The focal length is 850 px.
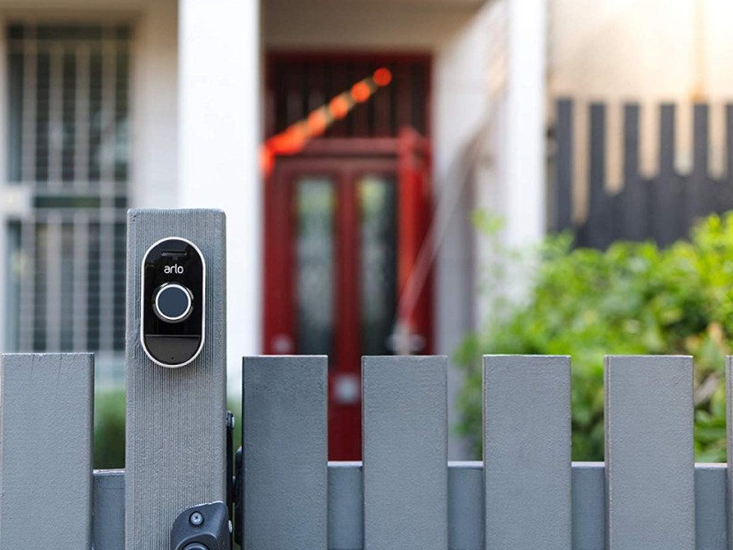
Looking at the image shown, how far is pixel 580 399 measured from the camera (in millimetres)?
3318

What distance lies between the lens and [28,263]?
5.24 meters

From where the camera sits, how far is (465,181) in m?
5.68

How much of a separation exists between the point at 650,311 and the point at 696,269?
1.44 ft

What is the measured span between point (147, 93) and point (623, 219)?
292cm

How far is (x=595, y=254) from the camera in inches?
164

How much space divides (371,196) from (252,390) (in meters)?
4.37

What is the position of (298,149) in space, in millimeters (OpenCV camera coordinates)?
(-460, -843, 5711)

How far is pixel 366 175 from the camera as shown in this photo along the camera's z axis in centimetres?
575

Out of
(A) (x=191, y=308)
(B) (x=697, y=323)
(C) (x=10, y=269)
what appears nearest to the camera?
(A) (x=191, y=308)

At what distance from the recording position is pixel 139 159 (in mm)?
5234

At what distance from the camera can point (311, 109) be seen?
573 cm

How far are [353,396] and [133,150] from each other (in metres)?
2.14

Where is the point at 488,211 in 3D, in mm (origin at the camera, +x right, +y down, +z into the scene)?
(738, -384, 5120)

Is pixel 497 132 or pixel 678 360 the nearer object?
pixel 678 360

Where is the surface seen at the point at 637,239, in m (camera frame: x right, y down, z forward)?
(1.49, -0.19, 4.68)

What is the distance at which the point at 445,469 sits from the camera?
1.45 metres

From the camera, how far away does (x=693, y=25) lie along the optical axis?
5.60 metres

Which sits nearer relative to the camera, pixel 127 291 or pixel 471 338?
pixel 127 291

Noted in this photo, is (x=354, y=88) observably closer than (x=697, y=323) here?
No

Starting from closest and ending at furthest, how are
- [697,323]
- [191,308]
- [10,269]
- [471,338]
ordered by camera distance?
[191,308]
[697,323]
[471,338]
[10,269]

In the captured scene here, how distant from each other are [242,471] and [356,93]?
4.57 meters

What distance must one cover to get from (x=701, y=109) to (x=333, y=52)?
7.74 ft
